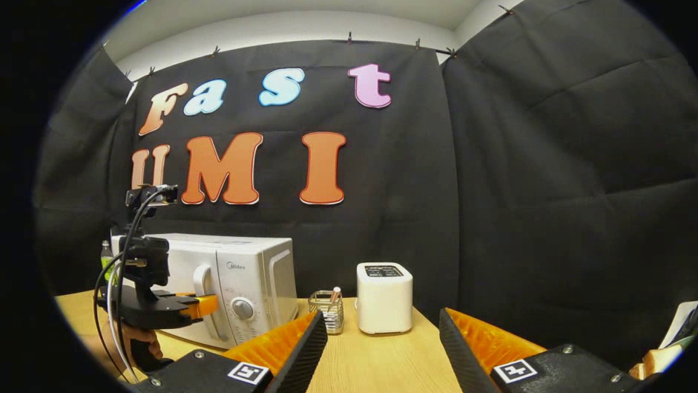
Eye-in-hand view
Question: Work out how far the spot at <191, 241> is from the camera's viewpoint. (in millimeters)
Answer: ~418 millimeters

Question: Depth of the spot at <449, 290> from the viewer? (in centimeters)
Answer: ~76.5 centimeters

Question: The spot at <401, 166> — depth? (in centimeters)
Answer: ~87.1 centimeters

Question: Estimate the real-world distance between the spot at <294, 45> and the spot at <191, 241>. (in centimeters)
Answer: ~109.5 centimeters

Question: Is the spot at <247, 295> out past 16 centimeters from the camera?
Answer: Yes

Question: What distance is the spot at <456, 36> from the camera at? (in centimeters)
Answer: ~180.4 centimeters

